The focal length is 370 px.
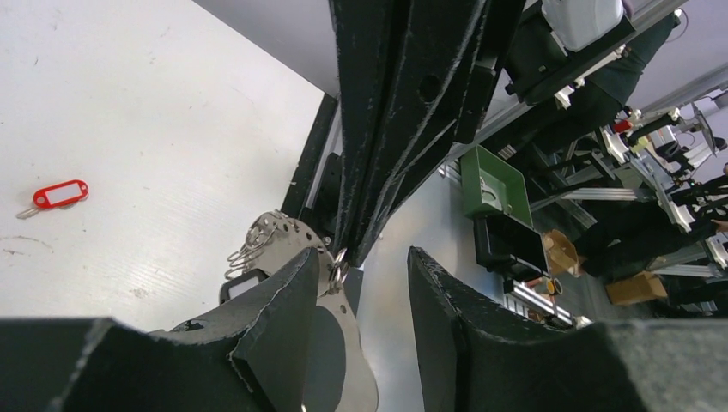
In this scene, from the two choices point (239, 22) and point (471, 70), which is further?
point (239, 22)

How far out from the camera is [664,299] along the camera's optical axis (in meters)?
3.32

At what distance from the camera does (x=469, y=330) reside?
6.9 cm

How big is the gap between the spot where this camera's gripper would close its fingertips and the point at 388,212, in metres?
0.03

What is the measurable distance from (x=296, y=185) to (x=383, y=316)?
0.25 m

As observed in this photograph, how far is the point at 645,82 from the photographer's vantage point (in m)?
2.32

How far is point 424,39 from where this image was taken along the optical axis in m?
0.12

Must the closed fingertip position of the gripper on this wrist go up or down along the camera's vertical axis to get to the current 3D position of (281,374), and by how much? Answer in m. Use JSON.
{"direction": "down", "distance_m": 0.017}

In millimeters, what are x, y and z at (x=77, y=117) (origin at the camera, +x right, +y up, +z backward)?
(-354, 113, -448)

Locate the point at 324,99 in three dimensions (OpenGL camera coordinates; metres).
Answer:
(-0.087, 0.220, -0.747)

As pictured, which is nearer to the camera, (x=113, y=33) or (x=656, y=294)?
(x=113, y=33)

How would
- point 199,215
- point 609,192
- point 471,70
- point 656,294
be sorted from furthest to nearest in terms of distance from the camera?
point 656,294, point 609,192, point 199,215, point 471,70

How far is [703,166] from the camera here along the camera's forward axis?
8.162 ft

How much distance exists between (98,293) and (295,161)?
1.108 feet

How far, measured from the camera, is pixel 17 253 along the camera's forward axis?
1.177 feet

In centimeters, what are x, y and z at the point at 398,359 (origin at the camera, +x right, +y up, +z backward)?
(4.7, -23.2, -57.8)

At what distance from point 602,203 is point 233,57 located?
3033 mm

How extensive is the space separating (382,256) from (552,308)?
19.73 inches

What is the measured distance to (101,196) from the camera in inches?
16.79

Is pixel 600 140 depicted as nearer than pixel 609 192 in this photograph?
Yes

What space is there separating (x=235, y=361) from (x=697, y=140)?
10.119ft

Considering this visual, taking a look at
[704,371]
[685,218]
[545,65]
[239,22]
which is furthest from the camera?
[685,218]

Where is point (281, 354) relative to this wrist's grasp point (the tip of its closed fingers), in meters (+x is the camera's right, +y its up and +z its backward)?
(-0.018, -0.013, 0.068)

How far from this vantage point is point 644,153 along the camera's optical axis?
8.054 feet

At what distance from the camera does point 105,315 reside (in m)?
0.38

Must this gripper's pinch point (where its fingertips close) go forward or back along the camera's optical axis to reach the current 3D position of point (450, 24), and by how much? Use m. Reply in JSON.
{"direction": "back", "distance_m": 0.032}

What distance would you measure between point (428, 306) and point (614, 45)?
438 mm
